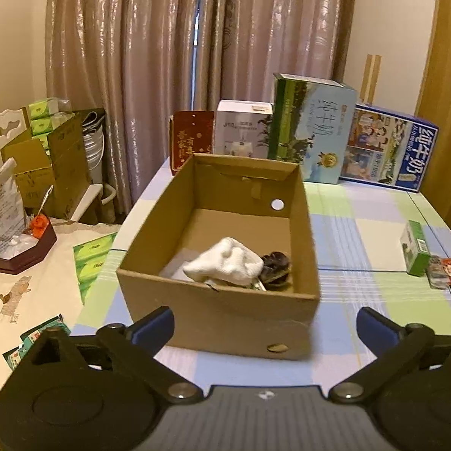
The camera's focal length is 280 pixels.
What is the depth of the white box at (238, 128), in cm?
68.0
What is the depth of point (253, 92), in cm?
142.3
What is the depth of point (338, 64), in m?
1.334
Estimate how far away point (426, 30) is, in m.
0.590
